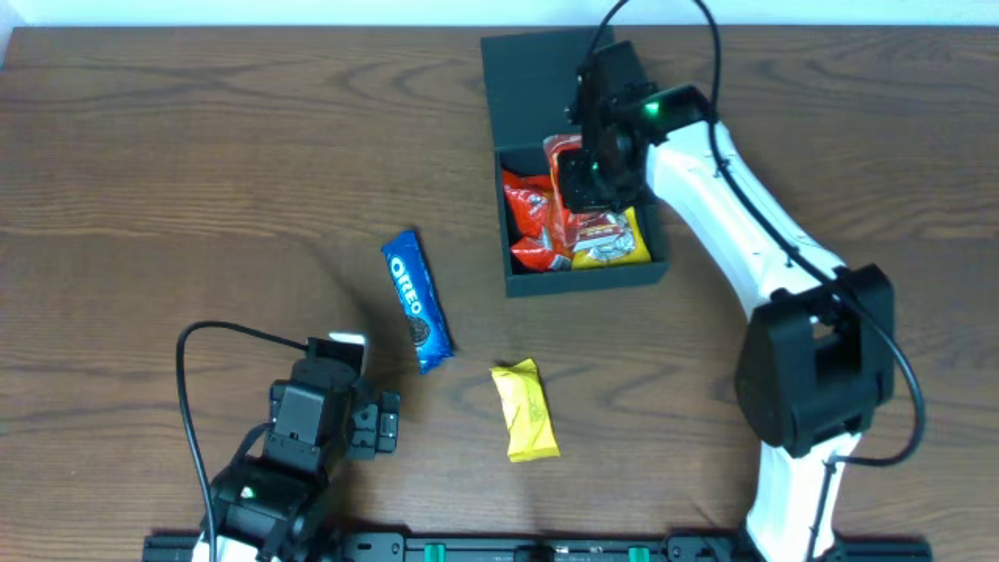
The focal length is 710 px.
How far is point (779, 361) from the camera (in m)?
0.466
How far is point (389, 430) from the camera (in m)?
0.758
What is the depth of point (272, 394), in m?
0.753
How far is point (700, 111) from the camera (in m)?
0.591
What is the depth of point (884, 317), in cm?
47.5
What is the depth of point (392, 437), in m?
0.760
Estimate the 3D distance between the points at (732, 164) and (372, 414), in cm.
42.5
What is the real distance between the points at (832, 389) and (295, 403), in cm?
41.7
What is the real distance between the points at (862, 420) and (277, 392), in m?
0.551
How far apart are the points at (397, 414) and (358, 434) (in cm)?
4.6
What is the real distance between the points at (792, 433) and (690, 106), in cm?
27.4
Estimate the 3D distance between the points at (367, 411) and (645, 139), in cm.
38.6
